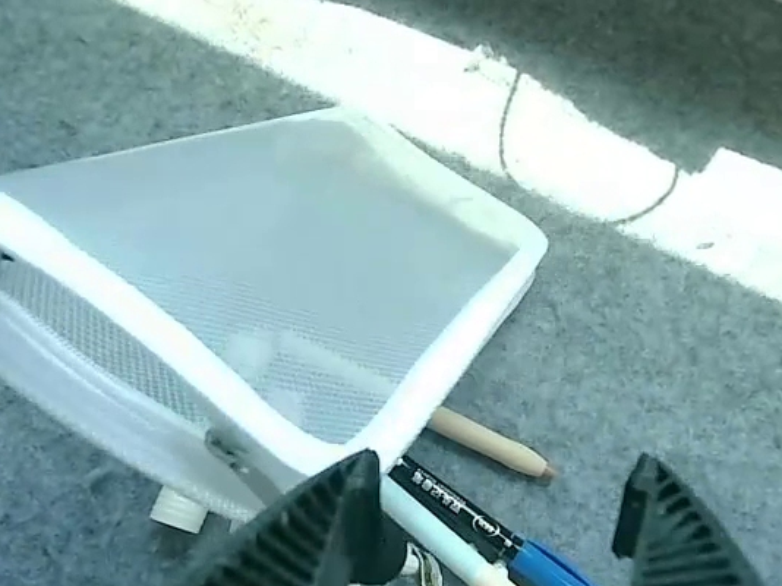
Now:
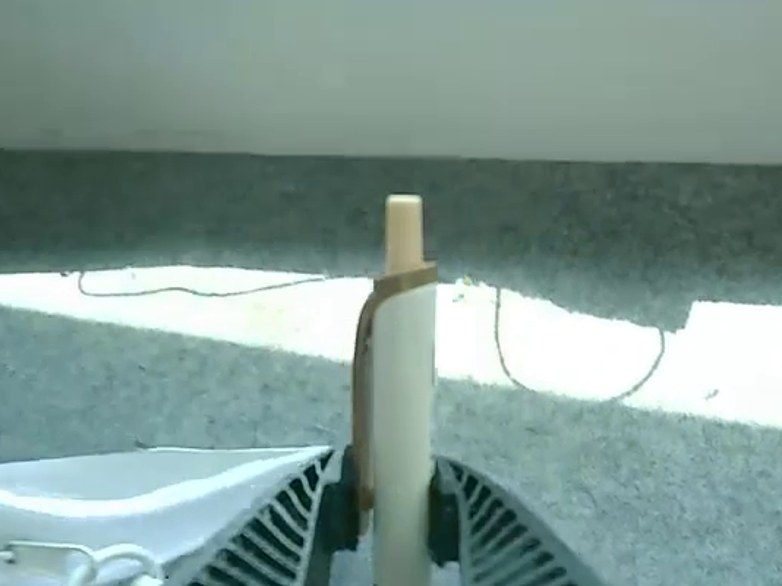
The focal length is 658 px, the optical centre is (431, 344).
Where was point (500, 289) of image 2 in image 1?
[520, 73]
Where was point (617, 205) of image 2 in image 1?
[672, 18]
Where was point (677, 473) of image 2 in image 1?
[647, 312]
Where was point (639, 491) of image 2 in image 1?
[604, 319]
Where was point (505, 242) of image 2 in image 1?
[540, 21]
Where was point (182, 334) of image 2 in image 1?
[137, 13]
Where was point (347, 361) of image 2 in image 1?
[327, 99]
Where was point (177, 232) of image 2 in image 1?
out of view
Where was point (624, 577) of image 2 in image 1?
[565, 395]
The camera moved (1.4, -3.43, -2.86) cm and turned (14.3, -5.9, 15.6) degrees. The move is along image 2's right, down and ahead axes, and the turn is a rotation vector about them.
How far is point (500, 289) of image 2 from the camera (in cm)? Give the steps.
In image 1: (520, 73)
Lens distortion: small
Corrected for the turn = (520, 73) rotated by (-14.3, 5.9, -15.6) degrees = (530, 225)
Parallax in y = 225 - 289 = -64 px
Pixels from centre = 225 - 344 = -119 px
Depth = (focal length * move down - pixels from centre * move ahead) / parallax = (658 * (-3.43) - (-119) * (-2.86)) / (-64) = (-2256.94 - 340.34) / (-64) = -2597.28 / (-64) = 40.6 cm
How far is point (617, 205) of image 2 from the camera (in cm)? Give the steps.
In image 1: (672, 18)
Lens distortion: small
Corrected for the turn = (672, 18) rotated by (-14.3, 5.9, -15.6) degrees = (653, 138)
Parallax in y = 138 - 205 = -67 px
Pixels from centre = 138 - 344 = -206 px
Depth = (focal length * move down - pixels from centre * move ahead) / parallax = (658 * (-3.43) - (-206) * (-2.86)) / (-67) = (-2256.94 - 589.16) / (-67) = -2846.1 / (-67) = 42.5 cm
